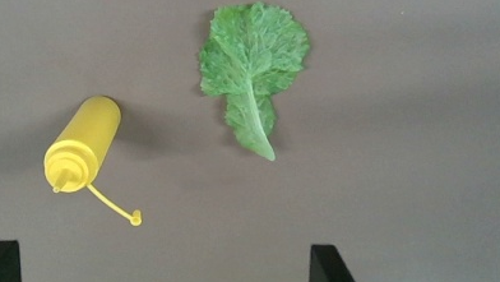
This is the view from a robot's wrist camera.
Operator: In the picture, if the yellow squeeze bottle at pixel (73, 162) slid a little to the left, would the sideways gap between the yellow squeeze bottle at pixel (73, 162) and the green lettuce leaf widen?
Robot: Yes.
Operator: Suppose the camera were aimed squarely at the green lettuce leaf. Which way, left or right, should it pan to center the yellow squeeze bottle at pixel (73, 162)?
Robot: Left.
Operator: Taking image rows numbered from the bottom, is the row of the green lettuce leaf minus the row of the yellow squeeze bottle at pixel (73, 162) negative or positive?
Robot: Positive.
